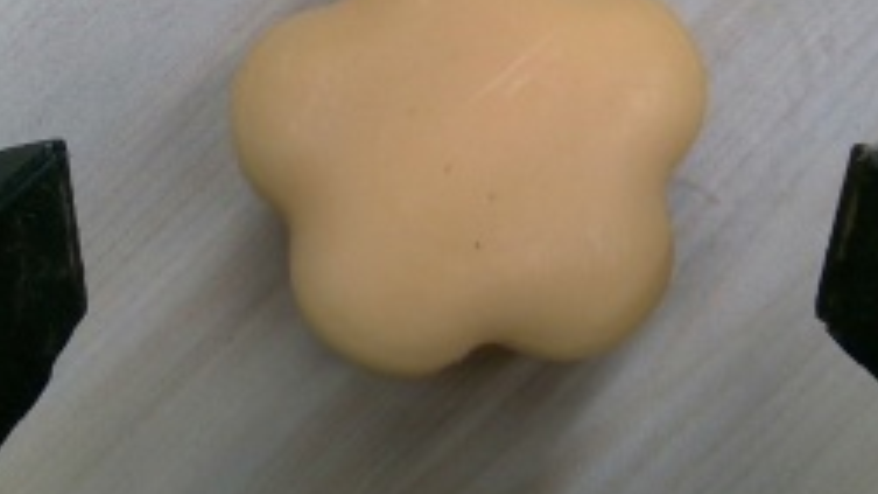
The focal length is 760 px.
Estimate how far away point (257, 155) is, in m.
0.099
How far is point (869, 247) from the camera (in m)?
0.085
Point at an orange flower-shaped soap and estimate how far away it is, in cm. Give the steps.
Position in the image: (470, 138)
Edges: (303, 306), (660, 2)
Size in pixels = √((660 - 303)² + (306 - 2)²) = 469 px
True size ≈ 6.1 cm
Depth = focal length · true size / size in pixels = 760 · 6.1 / 469 = 9.9 cm
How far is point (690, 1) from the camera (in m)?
0.132
